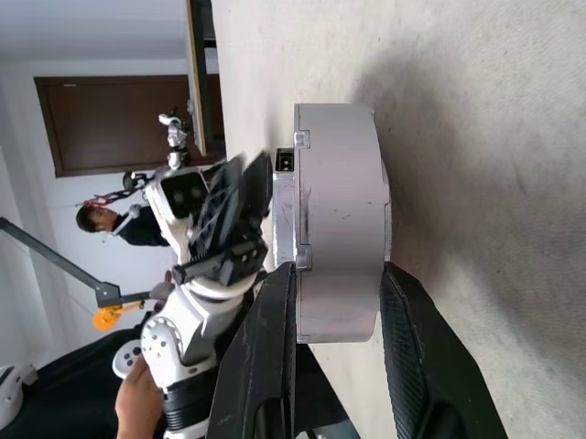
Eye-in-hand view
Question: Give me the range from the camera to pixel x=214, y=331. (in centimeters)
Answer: approximately 28.3 centimeters

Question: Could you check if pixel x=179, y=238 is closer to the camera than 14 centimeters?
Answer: no

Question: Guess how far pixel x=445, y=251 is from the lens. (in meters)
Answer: approximately 0.118 meters

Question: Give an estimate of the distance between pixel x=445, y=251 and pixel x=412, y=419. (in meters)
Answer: approximately 0.065 meters

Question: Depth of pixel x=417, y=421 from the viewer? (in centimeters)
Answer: approximately 6.4 centimeters

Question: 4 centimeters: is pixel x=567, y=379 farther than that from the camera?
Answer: yes

